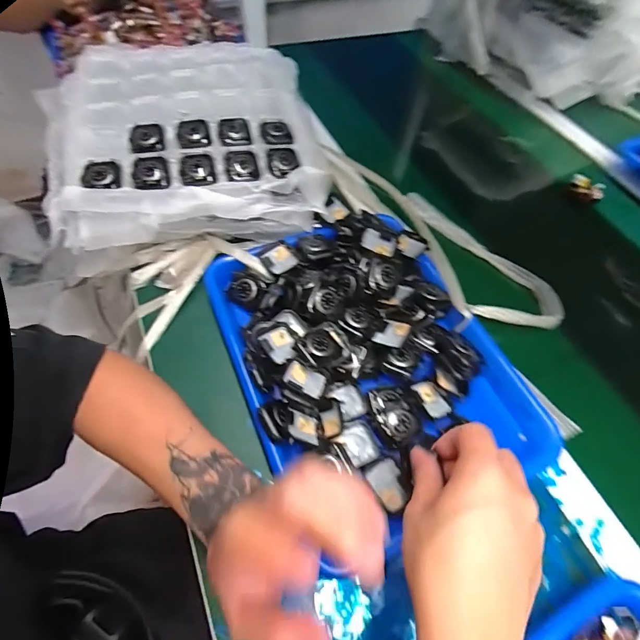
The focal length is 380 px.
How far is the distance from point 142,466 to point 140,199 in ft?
0.852

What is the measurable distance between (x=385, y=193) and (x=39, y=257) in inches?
49.77

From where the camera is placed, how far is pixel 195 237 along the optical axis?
0.464 meters

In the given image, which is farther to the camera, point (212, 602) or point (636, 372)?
point (636, 372)

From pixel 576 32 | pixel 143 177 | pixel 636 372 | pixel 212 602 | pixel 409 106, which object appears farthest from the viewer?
pixel 409 106

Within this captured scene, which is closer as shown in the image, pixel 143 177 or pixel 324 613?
pixel 324 613

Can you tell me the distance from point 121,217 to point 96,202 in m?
0.026

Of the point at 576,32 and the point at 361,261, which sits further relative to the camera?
the point at 576,32

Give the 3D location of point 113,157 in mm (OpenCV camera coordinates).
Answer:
(-224, -176, 415)

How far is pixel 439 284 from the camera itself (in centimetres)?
43.3

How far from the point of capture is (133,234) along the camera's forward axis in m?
0.404

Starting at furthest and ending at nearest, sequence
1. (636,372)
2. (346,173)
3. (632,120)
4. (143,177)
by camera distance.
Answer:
(636,372) > (632,120) > (346,173) > (143,177)

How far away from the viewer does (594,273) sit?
79.8 cm

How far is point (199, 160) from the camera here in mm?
433

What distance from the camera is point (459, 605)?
0.640ft

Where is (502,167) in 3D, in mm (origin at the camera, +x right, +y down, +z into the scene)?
(396, -331, 830)

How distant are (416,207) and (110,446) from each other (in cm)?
46.0

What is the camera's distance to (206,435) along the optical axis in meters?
0.311

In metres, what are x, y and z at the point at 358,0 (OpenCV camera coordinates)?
(0.145, -1.189, 1.426)

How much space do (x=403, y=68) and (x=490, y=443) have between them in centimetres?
95.7

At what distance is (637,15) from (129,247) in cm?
84.1

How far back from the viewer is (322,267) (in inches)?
16.67

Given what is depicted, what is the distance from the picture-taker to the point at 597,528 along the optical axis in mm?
330
